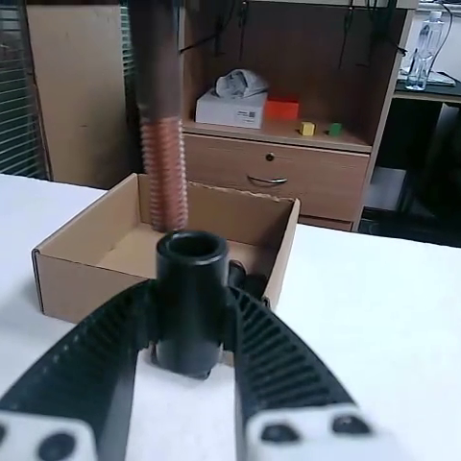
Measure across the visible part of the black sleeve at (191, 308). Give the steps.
True size ≈ 4.6 cm
Opposite edges: (187, 376), (196, 230)
Size in the image = √((196 - 187)² + (376 - 230)²) = 146 px
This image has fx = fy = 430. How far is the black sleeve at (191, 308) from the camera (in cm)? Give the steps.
Depth = focal length · true size / size in the image = 430 · 4.6 / 146 = 13.5 cm
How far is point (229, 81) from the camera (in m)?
1.493
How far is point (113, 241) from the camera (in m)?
0.450
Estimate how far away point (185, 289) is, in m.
0.126
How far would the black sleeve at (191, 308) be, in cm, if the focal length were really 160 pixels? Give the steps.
Depth = focal length · true size / size in the image = 160 · 4.6 / 146 = 5.0 cm
